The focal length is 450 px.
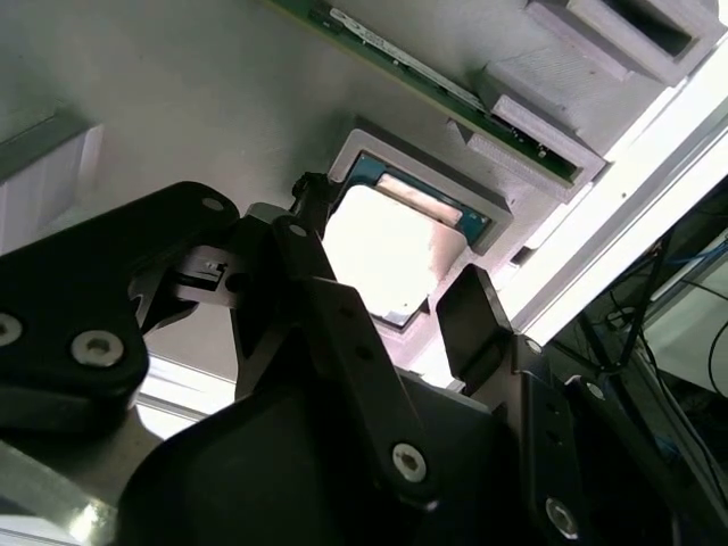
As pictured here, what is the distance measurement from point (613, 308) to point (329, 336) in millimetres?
1271

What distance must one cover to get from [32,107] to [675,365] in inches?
58.27

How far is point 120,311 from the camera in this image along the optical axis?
72 mm

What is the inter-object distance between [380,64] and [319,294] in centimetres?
5.5

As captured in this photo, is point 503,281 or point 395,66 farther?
point 503,281

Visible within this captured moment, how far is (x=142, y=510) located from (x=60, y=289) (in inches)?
1.47

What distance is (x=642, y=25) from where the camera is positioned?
10.5cm

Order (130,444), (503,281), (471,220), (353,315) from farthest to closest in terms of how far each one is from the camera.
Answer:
(503,281) → (471,220) → (353,315) → (130,444)

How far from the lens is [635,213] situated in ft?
0.530

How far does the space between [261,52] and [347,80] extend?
0.025 meters

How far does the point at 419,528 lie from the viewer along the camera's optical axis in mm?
63

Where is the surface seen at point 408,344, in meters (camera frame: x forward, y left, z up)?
(0.193, -0.020, -0.032)

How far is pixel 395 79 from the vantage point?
104 mm

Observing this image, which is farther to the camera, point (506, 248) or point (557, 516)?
point (506, 248)

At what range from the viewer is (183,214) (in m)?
0.101

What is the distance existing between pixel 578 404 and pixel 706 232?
4.012ft

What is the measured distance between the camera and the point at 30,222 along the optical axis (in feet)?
0.416

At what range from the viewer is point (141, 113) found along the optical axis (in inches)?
5.37

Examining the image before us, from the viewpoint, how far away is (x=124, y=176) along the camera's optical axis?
14.9 centimetres

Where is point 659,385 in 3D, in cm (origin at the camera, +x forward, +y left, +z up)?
(99.4, -66.1, -25.8)

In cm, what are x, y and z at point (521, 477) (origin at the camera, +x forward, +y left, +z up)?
(7.4, -2.6, -3.4)

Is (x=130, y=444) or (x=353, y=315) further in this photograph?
(x=353, y=315)

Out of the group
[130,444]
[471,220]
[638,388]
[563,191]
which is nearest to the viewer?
[130,444]
